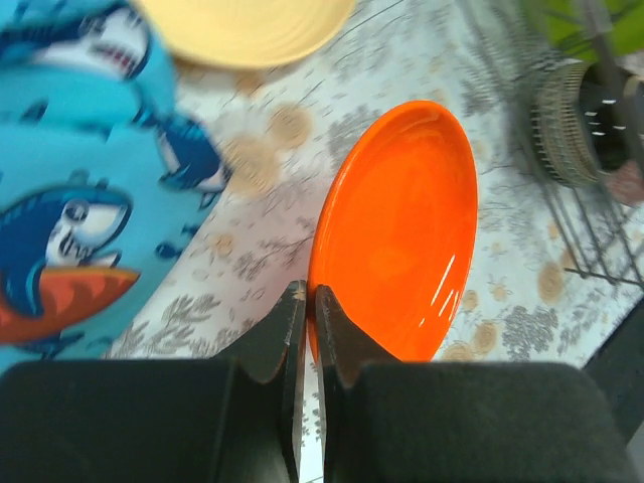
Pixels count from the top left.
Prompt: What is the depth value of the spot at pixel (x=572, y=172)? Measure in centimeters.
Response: 34.6 centimeters

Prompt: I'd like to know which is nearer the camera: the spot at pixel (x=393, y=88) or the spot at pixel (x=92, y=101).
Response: the spot at pixel (x=92, y=101)

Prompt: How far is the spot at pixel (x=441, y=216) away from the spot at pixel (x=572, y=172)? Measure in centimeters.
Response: 21.0 centimeters

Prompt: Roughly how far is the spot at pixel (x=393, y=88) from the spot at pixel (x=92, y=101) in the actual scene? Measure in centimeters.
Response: 21.8 centimeters

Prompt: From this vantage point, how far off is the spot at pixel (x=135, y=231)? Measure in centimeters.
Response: 18.9 centimeters

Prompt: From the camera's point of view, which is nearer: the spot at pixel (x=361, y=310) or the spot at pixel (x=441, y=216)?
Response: the spot at pixel (x=361, y=310)

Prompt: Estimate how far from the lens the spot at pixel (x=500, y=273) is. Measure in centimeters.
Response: 36.1 centimeters

